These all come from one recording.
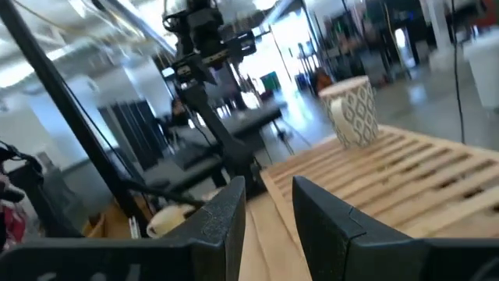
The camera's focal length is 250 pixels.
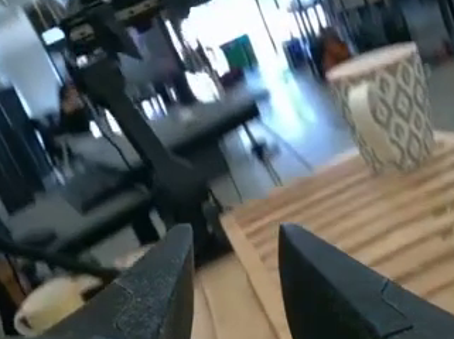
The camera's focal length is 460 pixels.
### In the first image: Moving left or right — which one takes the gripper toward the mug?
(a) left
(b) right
(b) right

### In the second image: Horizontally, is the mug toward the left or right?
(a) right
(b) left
(a) right

